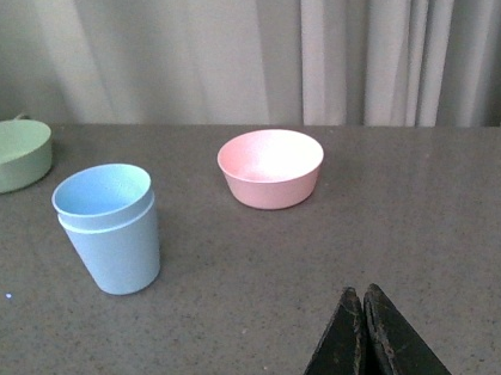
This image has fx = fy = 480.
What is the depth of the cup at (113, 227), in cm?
42.5
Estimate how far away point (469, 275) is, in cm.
44.5
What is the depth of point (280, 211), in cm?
52.7
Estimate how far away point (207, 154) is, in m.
0.637
